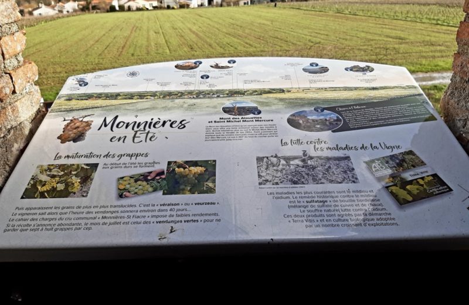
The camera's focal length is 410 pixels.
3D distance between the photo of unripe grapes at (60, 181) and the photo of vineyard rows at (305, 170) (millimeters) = 576
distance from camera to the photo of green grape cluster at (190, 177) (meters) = 0.952
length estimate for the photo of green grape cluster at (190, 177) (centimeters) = 11.4
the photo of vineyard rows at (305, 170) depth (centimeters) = 97.0
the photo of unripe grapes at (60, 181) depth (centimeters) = 95.5
